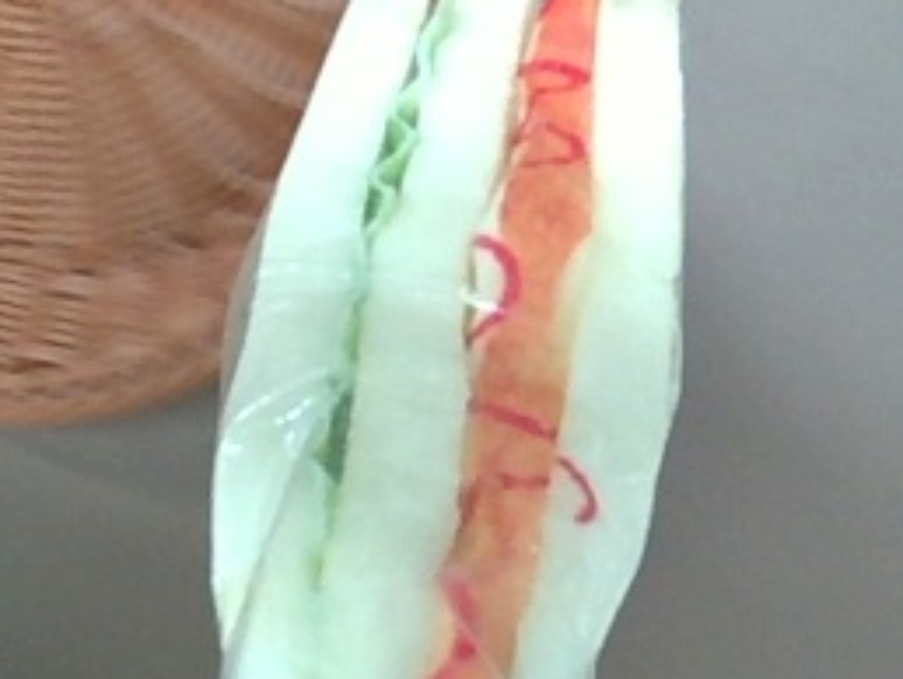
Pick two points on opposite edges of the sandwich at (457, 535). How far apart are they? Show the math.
Actual size ≈ 4.5 cm
Edges: (216, 499), (639, 562)
Apparent size = √((639 - 216)² + (562 - 499)²) = 428 px
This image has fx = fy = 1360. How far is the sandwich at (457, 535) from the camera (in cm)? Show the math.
Distance from the camera = focal length × actual size / apparent size = 1360 × 4.5 / 428 = 14.3 cm
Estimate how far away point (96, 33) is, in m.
0.419
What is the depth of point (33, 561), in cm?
47.2
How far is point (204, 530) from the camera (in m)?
0.463
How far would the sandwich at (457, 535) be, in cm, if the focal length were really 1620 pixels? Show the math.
Distance from the camera = focal length × actual size / apparent size = 1620 × 4.5 / 428 = 17.0 cm
